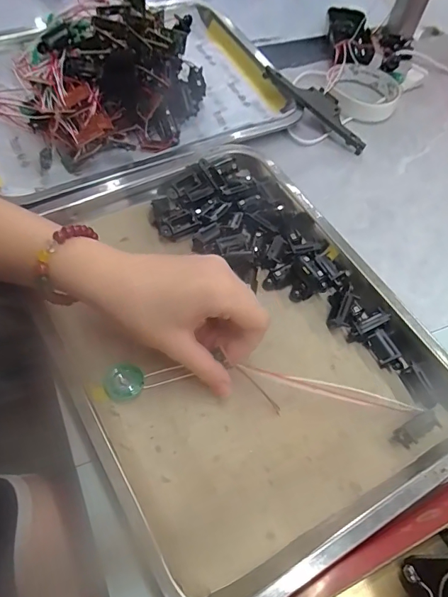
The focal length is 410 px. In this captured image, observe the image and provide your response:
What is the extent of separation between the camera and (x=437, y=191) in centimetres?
45.6

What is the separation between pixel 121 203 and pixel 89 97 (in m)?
0.10

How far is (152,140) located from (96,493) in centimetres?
35.2

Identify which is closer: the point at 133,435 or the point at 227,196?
the point at 133,435

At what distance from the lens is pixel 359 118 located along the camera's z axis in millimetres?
509

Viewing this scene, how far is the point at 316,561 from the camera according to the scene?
22.9 cm

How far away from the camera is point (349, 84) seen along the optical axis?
54.9 cm

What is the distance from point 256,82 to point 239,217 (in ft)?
0.73

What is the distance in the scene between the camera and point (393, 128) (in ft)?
1.66

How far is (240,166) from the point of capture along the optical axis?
426 mm

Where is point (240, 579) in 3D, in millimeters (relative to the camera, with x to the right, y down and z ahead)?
(10, 173, 232)

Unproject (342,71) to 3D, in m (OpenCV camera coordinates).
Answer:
(0.144, -0.271, 0.541)

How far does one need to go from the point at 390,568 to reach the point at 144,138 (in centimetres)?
43.1

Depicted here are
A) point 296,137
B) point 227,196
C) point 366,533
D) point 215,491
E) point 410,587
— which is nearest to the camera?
point 410,587

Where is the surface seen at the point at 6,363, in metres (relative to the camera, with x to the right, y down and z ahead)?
(-0.350, 0.108, 0.644)

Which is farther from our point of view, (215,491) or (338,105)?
(338,105)

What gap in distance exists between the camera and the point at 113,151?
1.442 ft

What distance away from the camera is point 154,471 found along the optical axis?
26.6 centimetres

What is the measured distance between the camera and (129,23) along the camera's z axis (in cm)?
40.2

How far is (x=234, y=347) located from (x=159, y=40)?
0.31 meters

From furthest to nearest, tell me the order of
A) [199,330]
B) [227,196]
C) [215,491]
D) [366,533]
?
[227,196], [199,330], [215,491], [366,533]

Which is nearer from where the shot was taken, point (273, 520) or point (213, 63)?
point (273, 520)

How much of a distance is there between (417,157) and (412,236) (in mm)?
120
